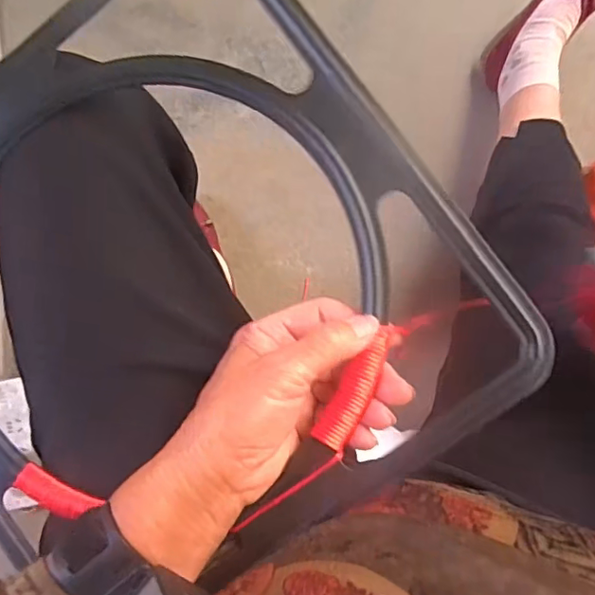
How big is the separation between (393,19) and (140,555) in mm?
918

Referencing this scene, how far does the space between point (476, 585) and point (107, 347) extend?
0.840 ft

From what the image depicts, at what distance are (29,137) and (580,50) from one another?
908 millimetres

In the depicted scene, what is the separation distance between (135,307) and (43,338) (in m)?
0.061

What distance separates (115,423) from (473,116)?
76.9 cm

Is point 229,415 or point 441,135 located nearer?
point 229,415

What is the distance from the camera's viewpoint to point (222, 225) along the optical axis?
891mm

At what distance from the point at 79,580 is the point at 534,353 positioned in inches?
10.05

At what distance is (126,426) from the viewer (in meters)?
0.349

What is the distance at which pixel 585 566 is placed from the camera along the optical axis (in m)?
0.247

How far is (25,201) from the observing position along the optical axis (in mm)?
344

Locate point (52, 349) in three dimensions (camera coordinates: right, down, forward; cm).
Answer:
(-15.7, 3.5, 34.8)

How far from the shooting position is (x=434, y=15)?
36.99 inches

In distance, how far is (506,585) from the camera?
21.6 cm

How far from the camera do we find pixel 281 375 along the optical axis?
269 mm

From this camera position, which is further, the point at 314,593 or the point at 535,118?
the point at 535,118

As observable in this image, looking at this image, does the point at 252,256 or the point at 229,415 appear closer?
the point at 229,415

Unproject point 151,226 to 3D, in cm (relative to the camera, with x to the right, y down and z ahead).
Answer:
(-9.6, -4.2, 36.9)

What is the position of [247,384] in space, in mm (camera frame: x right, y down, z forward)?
(-25, 44, 267)

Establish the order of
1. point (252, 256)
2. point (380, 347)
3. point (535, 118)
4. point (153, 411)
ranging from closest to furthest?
point (380, 347) < point (153, 411) < point (535, 118) < point (252, 256)

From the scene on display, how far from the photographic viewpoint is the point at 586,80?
3.083ft

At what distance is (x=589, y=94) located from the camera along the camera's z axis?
3.063ft

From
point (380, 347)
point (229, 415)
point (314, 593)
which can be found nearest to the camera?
point (314, 593)
